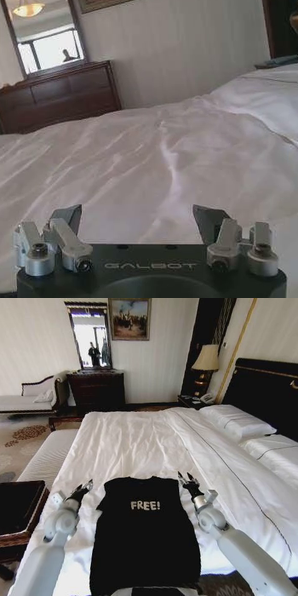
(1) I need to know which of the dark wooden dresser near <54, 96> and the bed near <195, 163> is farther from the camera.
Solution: the dark wooden dresser
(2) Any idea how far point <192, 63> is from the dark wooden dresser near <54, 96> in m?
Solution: ~1.4 m
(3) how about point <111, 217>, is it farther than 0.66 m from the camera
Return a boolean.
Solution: false
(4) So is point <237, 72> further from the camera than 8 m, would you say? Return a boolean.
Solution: false
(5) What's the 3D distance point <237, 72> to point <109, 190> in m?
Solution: ~3.1 m
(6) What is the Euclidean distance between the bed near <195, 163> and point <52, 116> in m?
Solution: ~2.5 m
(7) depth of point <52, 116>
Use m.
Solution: ~3.0 m
